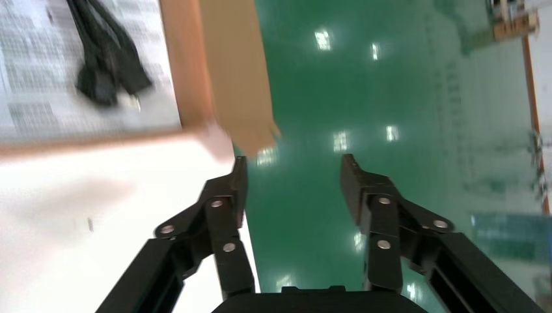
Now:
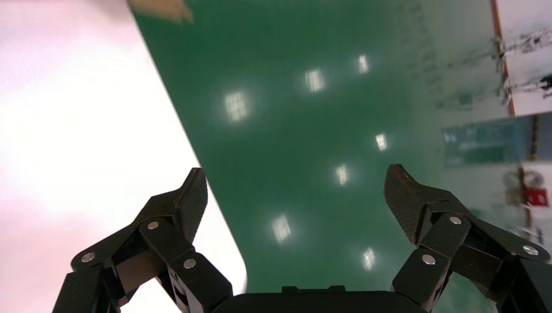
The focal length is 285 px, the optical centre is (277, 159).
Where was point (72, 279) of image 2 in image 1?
on the gripper
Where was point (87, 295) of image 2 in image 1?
on the gripper
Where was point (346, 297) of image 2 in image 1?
on the gripper
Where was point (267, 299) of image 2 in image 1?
on the gripper
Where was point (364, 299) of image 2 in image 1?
on the gripper
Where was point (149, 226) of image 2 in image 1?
on the gripper
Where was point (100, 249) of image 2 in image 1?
on the gripper
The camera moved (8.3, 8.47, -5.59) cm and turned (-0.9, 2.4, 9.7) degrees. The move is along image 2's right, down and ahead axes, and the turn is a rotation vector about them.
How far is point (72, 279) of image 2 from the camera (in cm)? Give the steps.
In image 1: it moves with the camera, so can't triangulate
Depth by eye ≈ 7.7 cm
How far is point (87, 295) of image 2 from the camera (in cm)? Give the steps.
In image 1: it moves with the camera, so can't triangulate
Depth by eye ≈ 7.3 cm
